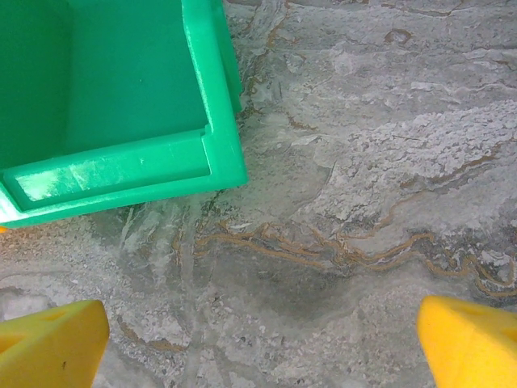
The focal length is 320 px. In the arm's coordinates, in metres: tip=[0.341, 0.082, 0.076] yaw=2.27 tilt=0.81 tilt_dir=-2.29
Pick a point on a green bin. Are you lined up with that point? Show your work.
Green bin: at (121, 89)
Where the gripper would land if lowered straight down: (282, 313)
Gap right in the image ≈ -0.097 m
Gap up in the image ≈ 0.135 m
Image right, in the arm's axes = (cos(yaw), sin(yaw)) = (cos(2.27), sin(2.27)) = (-0.644, 0.765)
Image up, in the arm's axes = (-sin(yaw), cos(yaw)) = (-0.765, -0.644)
Move = gap right × image right + gap up × image up = -0.097 × (-0.644, 0.765) + 0.135 × (-0.765, -0.644) = (-0.041, -0.161) m
Target = tip + move = (0.341, 0.082) + (-0.041, -0.161) = (0.300, -0.079) m
Length of the move = √((-0.041)² + (-0.161)²) = 0.166 m
Lined up (within 0.02 m)? 0.166 ≥ 0.02, so no
